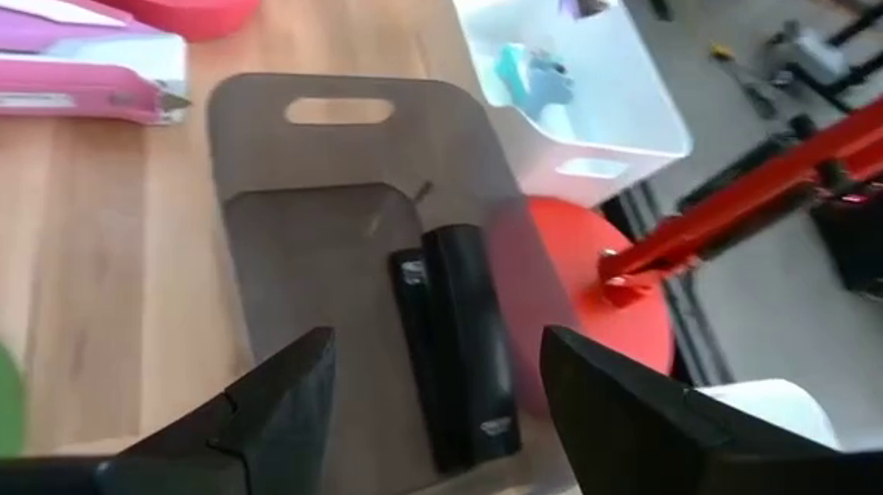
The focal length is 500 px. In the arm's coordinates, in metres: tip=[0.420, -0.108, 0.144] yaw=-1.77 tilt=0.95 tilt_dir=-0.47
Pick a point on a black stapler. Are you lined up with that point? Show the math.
Black stapler: at (459, 341)
Where the gripper would land if lowered vertically: (307, 458)
Gap right in the picture ~ 0.059 m
Gap up in the picture ~ 0.049 m
Picture right, in the arm's axes = (cos(yaw), sin(yaw)) = (cos(-1.77), sin(-1.77)) = (-0.198, -0.980)
Picture up, in the arm's axes = (-sin(yaw), cos(yaw)) = (0.980, -0.198)
Move = gap right * picture right + gap up * picture up = 0.059 * (-0.198, -0.980) + 0.049 * (0.980, -0.198) = (0.036, -0.068) m
Goal = tip + move = (0.420, -0.108) + (0.036, -0.068) = (0.456, -0.176) m
Distance to move = sqrt(0.036**2 + (-0.068)**2) = 0.077 m
Lined up (within 0.02 m)? 0.077 >= 0.02, so no
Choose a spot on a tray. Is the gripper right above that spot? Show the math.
Tray: at (295, 165)
Where the gripper would land if lowered vertically: (307, 458)
Gap right in the picture ~ -0.026 m
Gap up in the picture ~ 0.146 m
Picture right, in the arm's axes = (cos(yaw), sin(yaw)) = (cos(-1.77), sin(-1.77)) = (-0.198, -0.980)
Picture up, in the arm's axes = (-sin(yaw), cos(yaw)) = (0.980, -0.198)
Move = gap right * picture right + gap up * picture up = -0.026 * (-0.198, -0.980) + 0.146 * (0.980, -0.198) = (0.148, -0.003) m
Goal = tip + move = (0.420, -0.108) + (0.148, -0.003) = (0.568, -0.111) m
Distance to move = sqrt(0.148**2 + (-0.003)**2) = 0.148 m
Lined up (within 0.02 m)? 0.148 >= 0.02, so no
